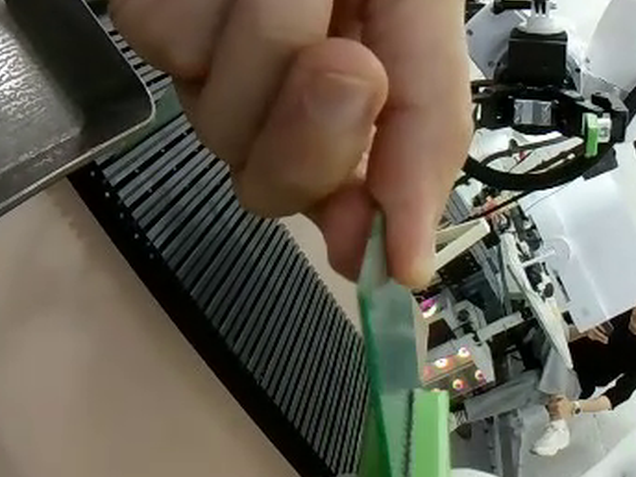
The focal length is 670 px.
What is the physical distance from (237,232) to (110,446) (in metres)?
0.223

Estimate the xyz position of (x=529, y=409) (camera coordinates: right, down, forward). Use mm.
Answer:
(1074, 879, 3235)

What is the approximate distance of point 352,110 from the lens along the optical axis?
13.7 centimetres

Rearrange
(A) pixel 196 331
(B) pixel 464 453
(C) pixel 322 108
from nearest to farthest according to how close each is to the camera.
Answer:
(C) pixel 322 108
(A) pixel 196 331
(B) pixel 464 453

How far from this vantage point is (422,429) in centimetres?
12.5

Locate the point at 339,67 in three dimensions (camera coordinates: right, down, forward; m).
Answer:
(0.004, -0.035, 0.135)

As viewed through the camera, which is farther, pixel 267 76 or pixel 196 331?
pixel 196 331

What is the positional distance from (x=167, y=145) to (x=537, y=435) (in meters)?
2.937

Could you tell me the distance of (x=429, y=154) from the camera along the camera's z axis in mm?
150

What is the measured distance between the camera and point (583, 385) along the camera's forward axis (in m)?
3.116

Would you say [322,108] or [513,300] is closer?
[322,108]

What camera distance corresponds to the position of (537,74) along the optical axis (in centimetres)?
54.7

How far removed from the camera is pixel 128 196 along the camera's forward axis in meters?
0.409

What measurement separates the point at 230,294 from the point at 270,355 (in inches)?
2.07

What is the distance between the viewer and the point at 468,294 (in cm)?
280.8

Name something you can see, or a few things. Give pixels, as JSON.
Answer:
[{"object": "board", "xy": [391, 333]}]

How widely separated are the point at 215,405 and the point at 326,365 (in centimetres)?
13.5

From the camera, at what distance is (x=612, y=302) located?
233.0 centimetres
